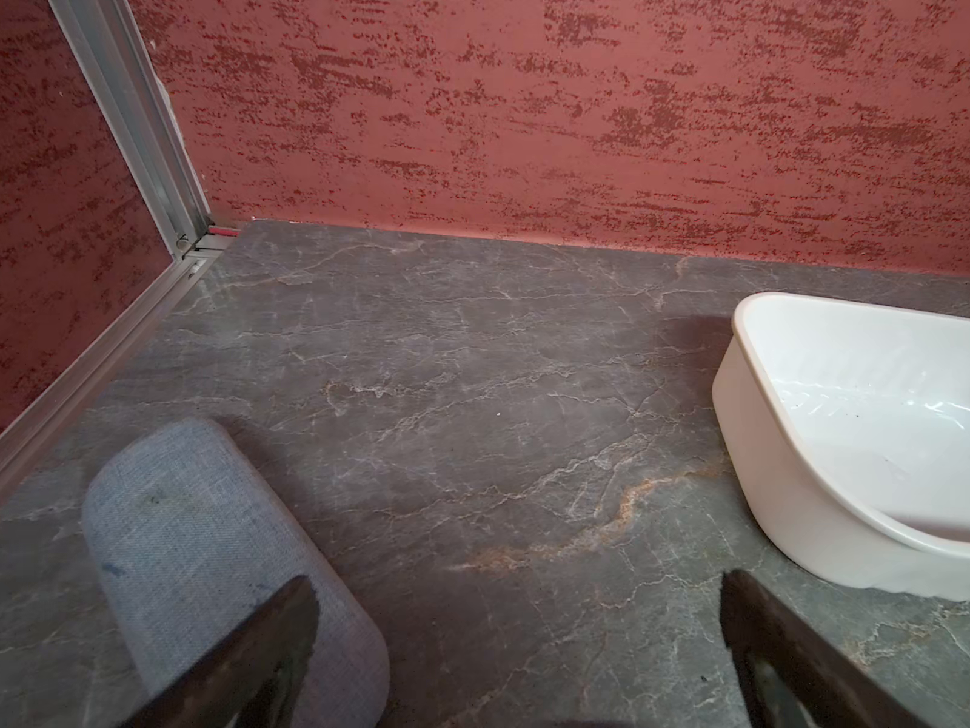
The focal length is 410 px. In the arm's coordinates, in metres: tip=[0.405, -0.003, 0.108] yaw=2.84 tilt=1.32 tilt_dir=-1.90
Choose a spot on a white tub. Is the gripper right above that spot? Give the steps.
White tub: at (913, 431)
Spot straight below the gripper: (491, 701)
Offset right in the image ≈ 0.286 m
Offset up in the image ≈ 0.144 m
Image right, in the arm's axes = (cos(yaw), sin(yaw)) = (cos(2.84), sin(2.84)) = (-0.955, 0.297)
Image up, in the arm's axes = (-sin(yaw), cos(yaw)) = (-0.297, -0.955)
Move = offset right × image right + offset up × image up = 0.286 × (-0.955, 0.297) + 0.144 × (-0.297, -0.955) = (-0.316, -0.053) m
Target = tip + move = (0.405, -0.003) + (-0.316, -0.053) = (0.089, -0.056) m
Length of the move = √((-0.316)² + (-0.053)²) = 0.320 m
Lined up (within 0.02 m)? 0.320 ≥ 0.02, so no
